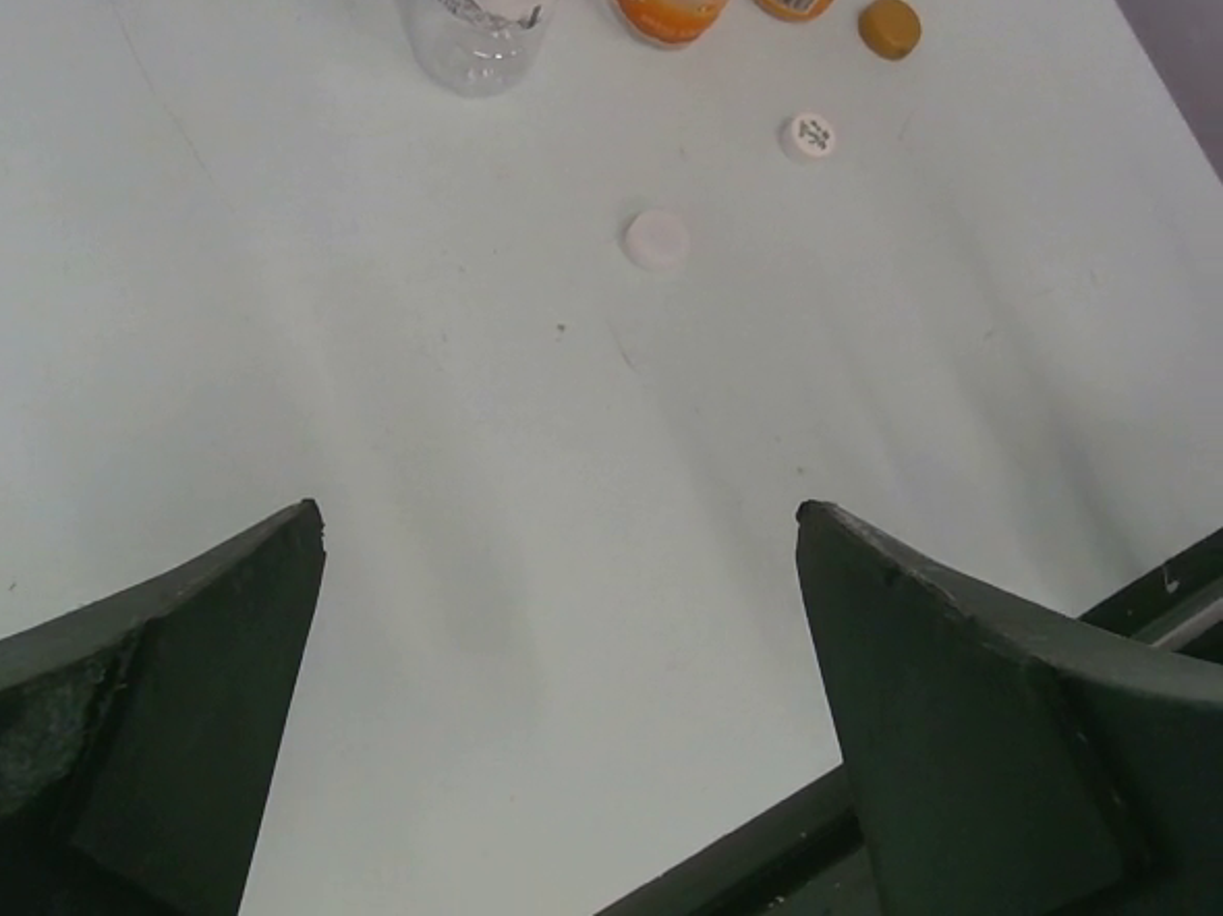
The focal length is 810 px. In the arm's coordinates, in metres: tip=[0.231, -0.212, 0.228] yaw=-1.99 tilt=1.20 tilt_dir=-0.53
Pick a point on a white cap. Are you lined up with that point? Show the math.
White cap: at (653, 237)
Going straight down, the gripper lands at: (425, 612)
Offset right in the image ≈ 0.112 m
Offset up in the image ≈ 0.196 m
Image right, in the arm's axes = (cos(yaw), sin(yaw)) = (cos(-1.99), sin(-1.99)) = (-0.407, -0.913)
Image up, in the arm's axes = (-sin(yaw), cos(yaw)) = (0.913, -0.407)
Move = offset right × image right + offset up × image up = 0.112 × (-0.407, -0.913) + 0.196 × (0.913, -0.407) = (0.133, -0.182) m
Target = tip + move = (0.231, -0.212) + (0.133, -0.182) = (0.364, -0.394) m
Distance to move = √(0.133² + (-0.182)²) = 0.225 m
Lined up (within 0.02 m)? 0.225 ≥ 0.02, so no
